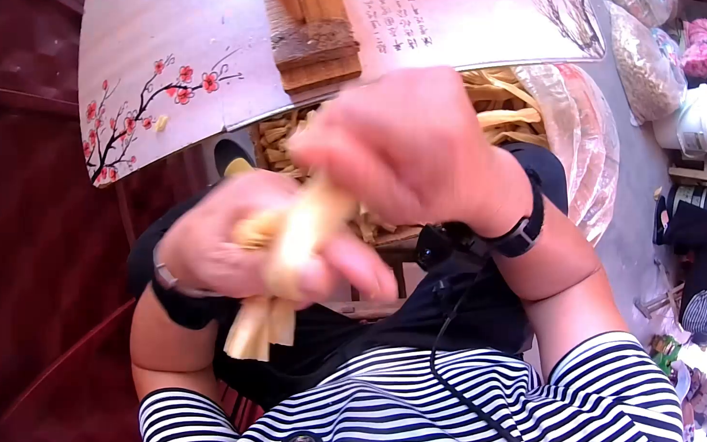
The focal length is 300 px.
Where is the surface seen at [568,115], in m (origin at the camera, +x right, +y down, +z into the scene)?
(0.296, -0.145, 0.309)

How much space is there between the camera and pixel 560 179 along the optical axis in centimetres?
27.8

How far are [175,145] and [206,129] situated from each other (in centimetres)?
3.4

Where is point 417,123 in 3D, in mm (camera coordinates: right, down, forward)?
(24, -37, 106)

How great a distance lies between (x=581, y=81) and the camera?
13.05 inches

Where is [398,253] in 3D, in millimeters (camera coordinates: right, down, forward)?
(38, 28, 246)

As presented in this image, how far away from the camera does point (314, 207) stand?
125 millimetres

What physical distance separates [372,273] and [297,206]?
0.137 feet

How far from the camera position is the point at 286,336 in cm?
15.1

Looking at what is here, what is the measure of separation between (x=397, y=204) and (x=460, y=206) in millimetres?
31

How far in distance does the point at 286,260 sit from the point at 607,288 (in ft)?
0.965

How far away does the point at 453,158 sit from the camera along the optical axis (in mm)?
112

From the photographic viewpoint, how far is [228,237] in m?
0.125

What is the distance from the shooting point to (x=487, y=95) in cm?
36.9

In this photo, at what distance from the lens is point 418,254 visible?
216 millimetres

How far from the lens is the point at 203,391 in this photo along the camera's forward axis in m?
0.229
